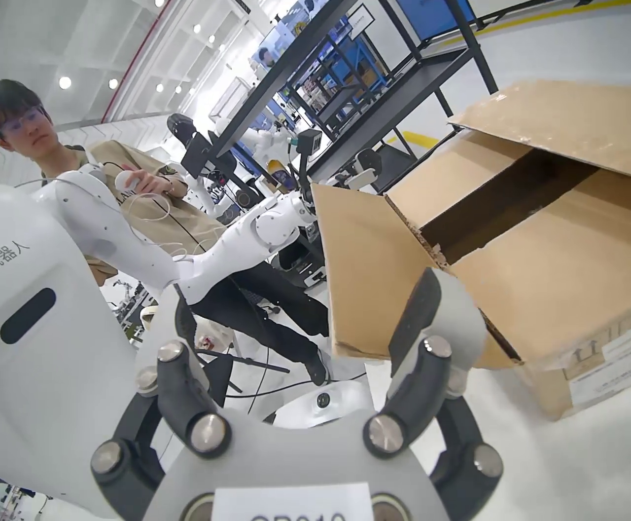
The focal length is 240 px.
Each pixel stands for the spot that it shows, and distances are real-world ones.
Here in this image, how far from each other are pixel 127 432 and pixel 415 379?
8.5 centimetres

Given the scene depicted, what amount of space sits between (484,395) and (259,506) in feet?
1.088

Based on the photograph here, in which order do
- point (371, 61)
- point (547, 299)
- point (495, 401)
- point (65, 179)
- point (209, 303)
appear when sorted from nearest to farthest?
point (547, 299), point (495, 401), point (65, 179), point (209, 303), point (371, 61)

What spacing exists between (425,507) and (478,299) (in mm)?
183

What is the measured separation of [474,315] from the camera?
7.9cm

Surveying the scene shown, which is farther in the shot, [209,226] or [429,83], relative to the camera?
[209,226]

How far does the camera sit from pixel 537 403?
23.1 cm

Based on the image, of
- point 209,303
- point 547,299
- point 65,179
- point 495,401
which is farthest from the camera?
point 209,303

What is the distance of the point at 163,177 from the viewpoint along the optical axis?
869mm

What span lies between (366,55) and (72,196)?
362.5 centimetres

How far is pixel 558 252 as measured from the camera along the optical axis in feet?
0.557

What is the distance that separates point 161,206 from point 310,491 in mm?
1035

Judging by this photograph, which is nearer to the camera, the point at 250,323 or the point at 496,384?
the point at 496,384

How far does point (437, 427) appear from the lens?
0.946 feet

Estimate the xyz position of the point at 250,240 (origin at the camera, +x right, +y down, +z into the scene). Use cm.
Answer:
(-13.5, -3.9, 53.1)

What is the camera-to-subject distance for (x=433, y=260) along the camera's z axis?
243mm

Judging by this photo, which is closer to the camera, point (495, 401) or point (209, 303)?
point (495, 401)

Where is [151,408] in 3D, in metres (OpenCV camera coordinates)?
(-0.051, 0.047, 0.073)

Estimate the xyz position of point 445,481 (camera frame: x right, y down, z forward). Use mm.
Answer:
(37, 61, 62)

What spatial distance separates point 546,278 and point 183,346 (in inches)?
9.09

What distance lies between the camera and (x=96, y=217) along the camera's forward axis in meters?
0.419

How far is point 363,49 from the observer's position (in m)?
2.803

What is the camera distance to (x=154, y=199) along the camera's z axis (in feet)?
2.841
